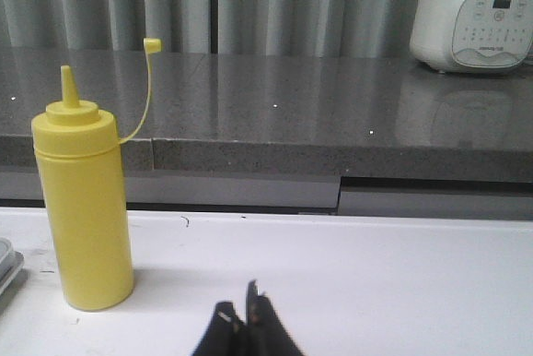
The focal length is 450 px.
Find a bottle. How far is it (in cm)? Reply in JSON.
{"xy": [77, 142], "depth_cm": 32.7}
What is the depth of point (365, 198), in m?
0.56
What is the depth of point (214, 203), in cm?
57.3
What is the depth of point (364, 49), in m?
1.08
